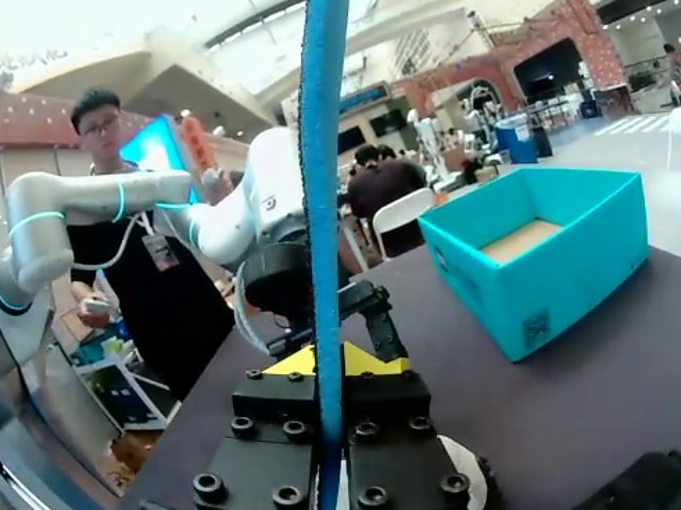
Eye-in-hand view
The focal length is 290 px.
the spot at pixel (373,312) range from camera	0.25 meters.
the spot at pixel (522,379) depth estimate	0.27 meters.
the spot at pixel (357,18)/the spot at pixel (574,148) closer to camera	The spot at pixel (574,148).
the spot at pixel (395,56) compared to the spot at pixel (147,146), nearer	The spot at pixel (147,146).
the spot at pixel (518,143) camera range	3.64 meters.
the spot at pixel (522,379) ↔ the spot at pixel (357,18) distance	7.70 meters.
